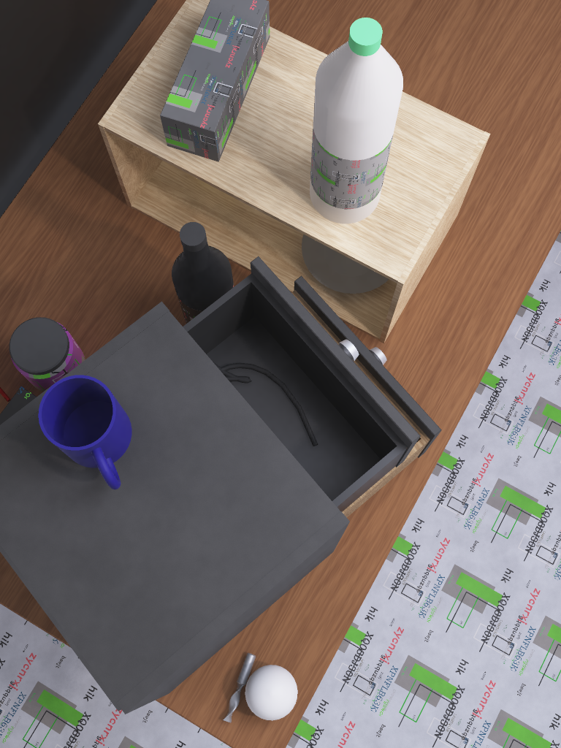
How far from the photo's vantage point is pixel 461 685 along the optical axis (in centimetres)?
191.9

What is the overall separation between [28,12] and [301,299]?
0.539 m

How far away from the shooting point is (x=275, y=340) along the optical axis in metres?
1.131

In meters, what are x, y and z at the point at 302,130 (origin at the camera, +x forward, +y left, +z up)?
(1.155, -0.027, 0.310)

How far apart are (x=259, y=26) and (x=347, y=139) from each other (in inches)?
11.20

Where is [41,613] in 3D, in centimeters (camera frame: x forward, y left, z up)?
(121.4, 32.0, -32.0)

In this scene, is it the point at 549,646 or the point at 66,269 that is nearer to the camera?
the point at 66,269

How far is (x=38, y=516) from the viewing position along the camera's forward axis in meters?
0.916

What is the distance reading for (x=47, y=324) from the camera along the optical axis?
1.216m

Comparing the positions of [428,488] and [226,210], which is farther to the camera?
[428,488]

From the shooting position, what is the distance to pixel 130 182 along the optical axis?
1325mm

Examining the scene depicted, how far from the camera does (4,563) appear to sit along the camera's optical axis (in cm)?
123.2

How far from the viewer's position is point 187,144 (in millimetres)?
1127

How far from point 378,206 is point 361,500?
0.374 metres

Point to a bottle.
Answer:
[199, 272]

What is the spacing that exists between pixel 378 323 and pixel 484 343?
156 millimetres

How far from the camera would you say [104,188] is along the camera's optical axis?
54.69 inches
